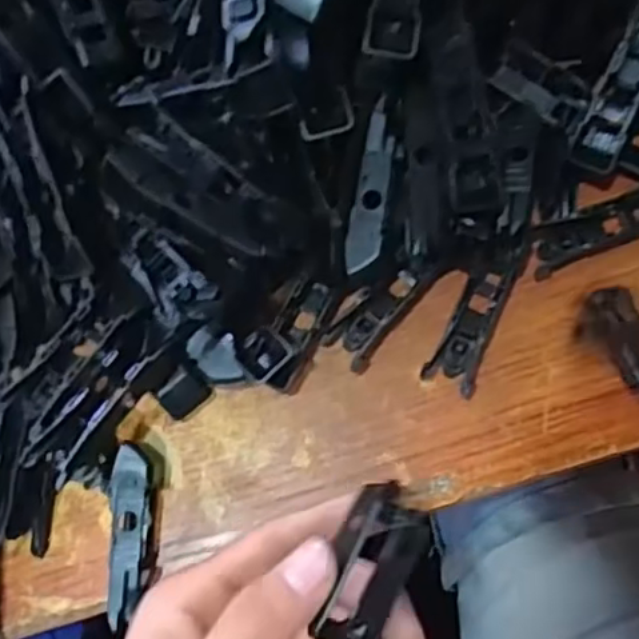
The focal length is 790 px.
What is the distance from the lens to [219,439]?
31.1 centimetres

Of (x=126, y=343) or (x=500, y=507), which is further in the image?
(x=500, y=507)

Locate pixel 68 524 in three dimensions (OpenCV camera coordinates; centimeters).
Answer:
(-9.8, 8.1, 30.6)

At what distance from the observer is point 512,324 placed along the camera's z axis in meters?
0.316

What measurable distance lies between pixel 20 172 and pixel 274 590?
17.3 centimetres

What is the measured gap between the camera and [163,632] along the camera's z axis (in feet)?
0.745

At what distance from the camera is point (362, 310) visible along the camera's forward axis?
0.314m

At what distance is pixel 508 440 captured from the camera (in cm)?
30.2

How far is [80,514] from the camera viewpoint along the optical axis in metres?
0.306

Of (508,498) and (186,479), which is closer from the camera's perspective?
(186,479)

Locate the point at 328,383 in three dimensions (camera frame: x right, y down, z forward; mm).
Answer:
(4, 26, 314)

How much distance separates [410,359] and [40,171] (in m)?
0.152

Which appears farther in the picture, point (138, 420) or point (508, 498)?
point (508, 498)

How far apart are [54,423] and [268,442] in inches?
3.16

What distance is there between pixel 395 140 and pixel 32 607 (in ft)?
0.735

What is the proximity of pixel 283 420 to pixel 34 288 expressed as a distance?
0.355 ft

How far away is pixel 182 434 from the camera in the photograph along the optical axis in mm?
312

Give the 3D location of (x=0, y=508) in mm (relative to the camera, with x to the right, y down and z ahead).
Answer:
(-119, 71, 295)

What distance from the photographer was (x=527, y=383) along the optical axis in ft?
1.011

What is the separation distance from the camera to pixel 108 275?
30.8 cm
